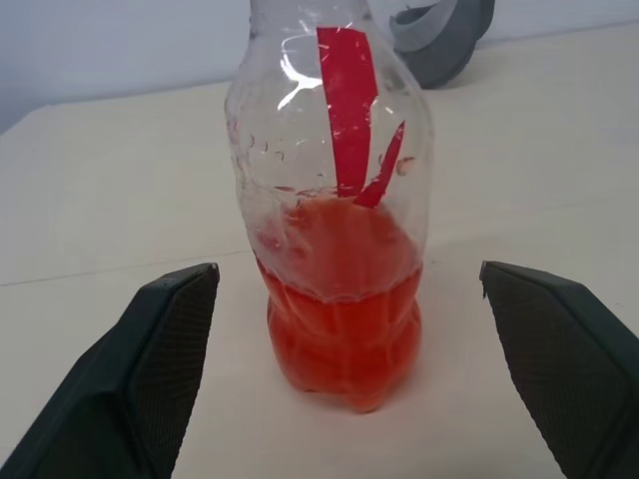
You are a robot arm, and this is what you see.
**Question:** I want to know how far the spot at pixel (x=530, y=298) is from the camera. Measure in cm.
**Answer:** roughly 8.0cm

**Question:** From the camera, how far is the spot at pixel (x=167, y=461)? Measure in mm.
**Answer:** roughly 69mm

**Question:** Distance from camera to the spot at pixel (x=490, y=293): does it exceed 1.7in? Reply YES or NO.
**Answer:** YES

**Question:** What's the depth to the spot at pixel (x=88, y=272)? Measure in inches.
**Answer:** roughly 9.3in

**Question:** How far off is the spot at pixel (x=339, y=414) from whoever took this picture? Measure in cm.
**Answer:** roughly 15.5cm

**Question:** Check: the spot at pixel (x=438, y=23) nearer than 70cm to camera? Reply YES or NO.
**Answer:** YES

